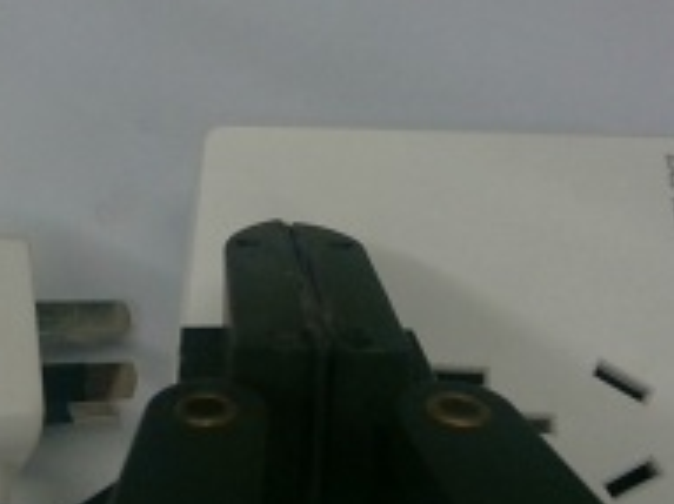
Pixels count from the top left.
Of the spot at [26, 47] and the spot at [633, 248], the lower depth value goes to the spot at [633, 248].
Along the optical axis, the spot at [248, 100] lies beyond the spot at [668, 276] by 4 centimeters.
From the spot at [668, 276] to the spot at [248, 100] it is 9 centimeters.
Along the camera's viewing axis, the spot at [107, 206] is 15 centimeters out.
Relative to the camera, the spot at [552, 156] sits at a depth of 13 centimeters.
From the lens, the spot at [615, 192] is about 13 centimeters away.
